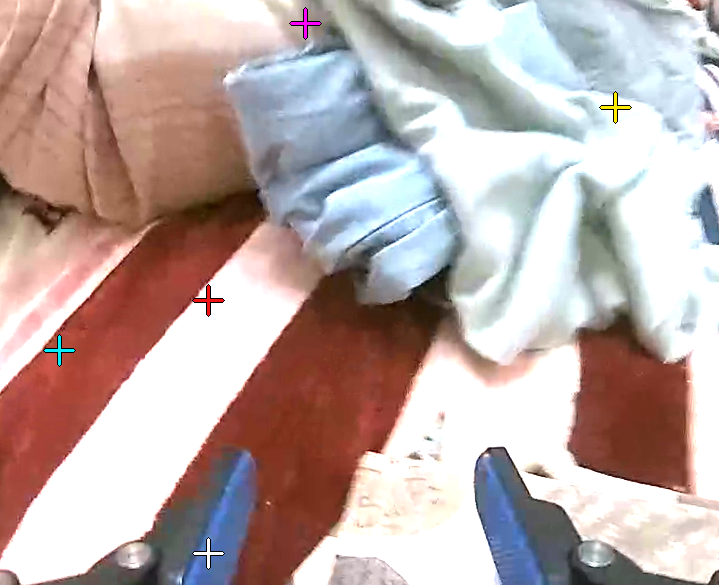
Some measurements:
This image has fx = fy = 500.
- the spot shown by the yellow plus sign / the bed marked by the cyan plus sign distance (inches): 14.5
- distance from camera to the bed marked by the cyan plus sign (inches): 9.7
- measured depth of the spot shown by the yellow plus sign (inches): 10.9
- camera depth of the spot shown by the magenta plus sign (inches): 9.9
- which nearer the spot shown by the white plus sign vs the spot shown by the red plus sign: spot shown by the white plus sign
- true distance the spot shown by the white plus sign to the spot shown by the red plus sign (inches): 8.3
